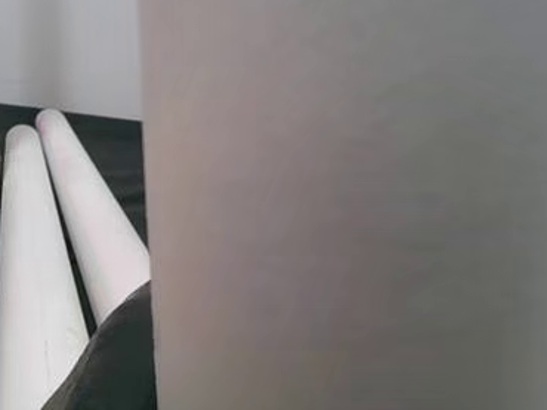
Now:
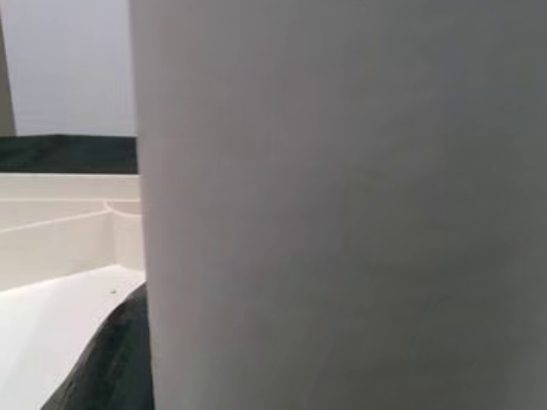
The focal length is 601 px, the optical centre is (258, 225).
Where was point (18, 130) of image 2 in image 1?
out of view
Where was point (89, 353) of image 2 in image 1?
on the gripper
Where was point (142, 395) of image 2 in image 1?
on the gripper
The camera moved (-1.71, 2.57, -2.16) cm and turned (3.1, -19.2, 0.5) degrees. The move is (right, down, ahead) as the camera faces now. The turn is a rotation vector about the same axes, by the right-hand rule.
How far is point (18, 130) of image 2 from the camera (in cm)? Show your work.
Match in image 1: out of view, so can't triangulate
Depth: about 63.2 cm
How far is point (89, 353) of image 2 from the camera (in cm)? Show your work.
Match in image 1: it moves with the camera, so can't triangulate
Depth: about 7.1 cm
